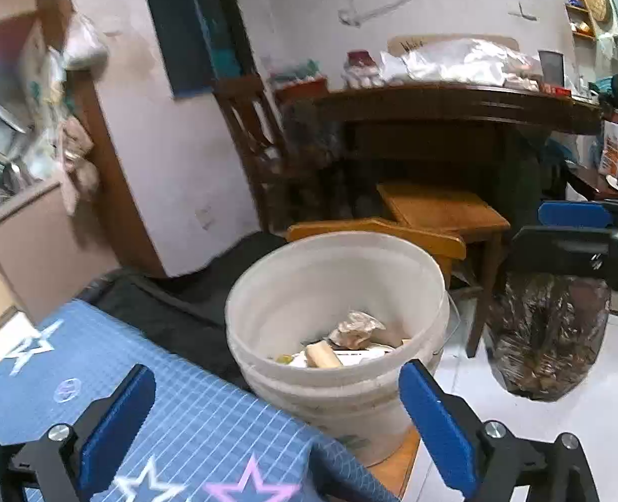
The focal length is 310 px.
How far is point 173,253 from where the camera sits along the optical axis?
1.21m

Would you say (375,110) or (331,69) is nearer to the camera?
(375,110)

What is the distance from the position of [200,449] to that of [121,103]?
1.19 m

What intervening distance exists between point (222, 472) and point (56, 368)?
0.32m

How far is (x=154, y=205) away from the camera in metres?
1.10

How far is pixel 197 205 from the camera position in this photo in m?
1.31

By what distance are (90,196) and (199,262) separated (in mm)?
583

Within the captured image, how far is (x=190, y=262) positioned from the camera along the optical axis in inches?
50.94

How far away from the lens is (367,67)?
49.45 inches

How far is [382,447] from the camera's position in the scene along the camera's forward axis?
33.7 centimetres

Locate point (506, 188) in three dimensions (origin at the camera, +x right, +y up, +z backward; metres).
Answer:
(0.825, 0.281, -1.071)

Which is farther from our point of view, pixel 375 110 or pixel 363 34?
pixel 363 34

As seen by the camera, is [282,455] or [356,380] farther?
[356,380]

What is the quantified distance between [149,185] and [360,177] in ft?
3.53

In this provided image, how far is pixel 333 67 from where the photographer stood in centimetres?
170.5

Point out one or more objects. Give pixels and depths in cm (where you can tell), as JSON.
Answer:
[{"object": "white bucket", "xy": [326, 404], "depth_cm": 24.3}, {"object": "dark table", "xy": [451, 103], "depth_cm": 56.3}, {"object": "blue star-patterned cloth", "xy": [183, 429], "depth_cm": 22.6}, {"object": "full dark bag", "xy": [546, 334]}, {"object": "tan block", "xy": [324, 354], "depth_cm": 39.8}]

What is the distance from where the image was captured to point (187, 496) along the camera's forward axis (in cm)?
16.6

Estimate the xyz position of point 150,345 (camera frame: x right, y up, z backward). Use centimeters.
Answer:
(-19.8, -11.5, -33.3)
